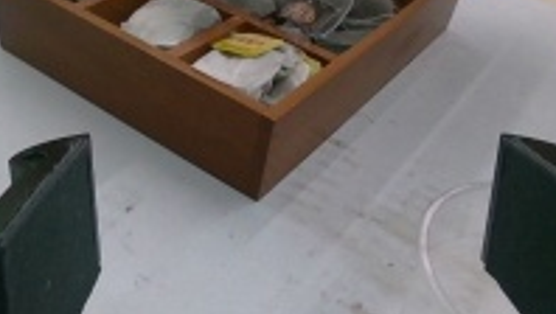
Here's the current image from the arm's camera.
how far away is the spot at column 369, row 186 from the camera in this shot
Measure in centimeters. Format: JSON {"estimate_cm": 32.1}
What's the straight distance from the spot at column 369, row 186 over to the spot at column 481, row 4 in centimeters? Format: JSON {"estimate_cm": 27.3}
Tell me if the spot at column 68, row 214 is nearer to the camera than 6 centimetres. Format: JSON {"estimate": false}
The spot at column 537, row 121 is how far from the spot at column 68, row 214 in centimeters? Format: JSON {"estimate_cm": 36.2}
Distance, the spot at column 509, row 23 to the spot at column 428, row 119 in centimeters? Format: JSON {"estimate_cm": 17.6}
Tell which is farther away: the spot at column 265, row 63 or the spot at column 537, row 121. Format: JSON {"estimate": "spot at column 537, row 121"}
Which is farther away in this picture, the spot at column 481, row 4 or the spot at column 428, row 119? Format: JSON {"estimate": "spot at column 481, row 4"}
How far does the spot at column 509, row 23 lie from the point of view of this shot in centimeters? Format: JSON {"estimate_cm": 50.0}
